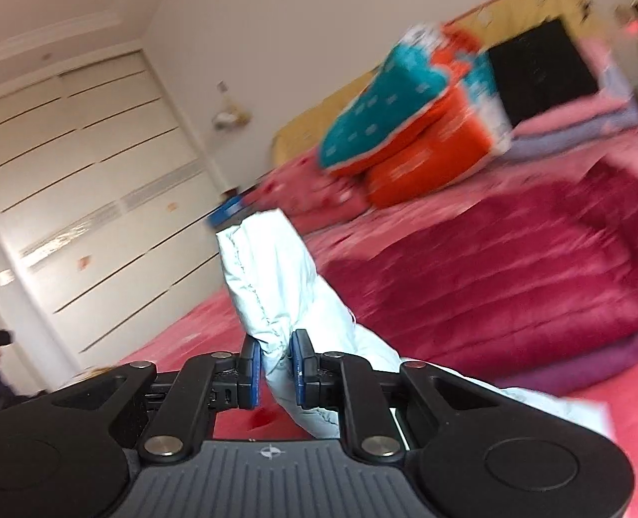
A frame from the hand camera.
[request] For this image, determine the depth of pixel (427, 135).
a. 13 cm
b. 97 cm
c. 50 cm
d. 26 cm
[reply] b
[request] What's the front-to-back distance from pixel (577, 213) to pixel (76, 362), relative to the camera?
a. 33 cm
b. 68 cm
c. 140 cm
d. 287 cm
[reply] c
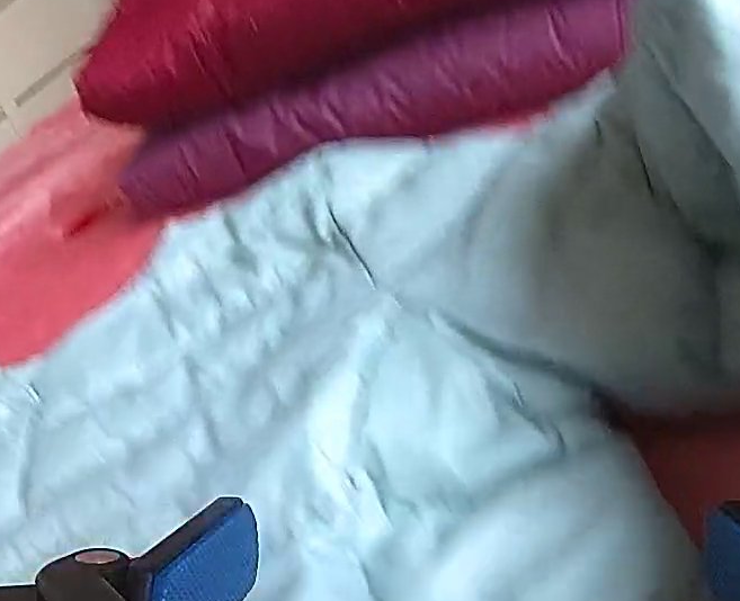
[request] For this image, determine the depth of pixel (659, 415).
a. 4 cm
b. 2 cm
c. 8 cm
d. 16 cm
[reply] d
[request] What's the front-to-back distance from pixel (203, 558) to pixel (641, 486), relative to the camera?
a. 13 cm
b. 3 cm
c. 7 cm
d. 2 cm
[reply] b
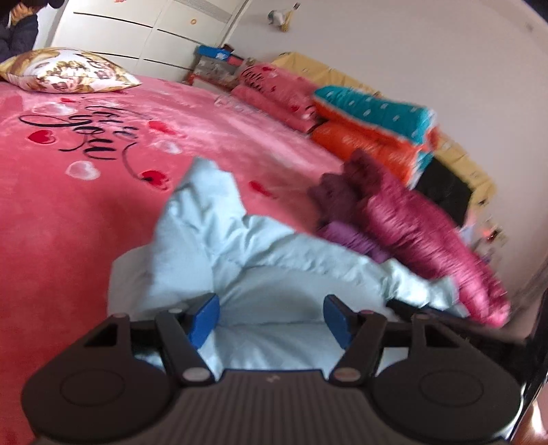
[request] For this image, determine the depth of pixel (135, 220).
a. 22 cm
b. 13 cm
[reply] a
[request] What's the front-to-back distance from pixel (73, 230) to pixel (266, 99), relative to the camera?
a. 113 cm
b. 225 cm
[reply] a
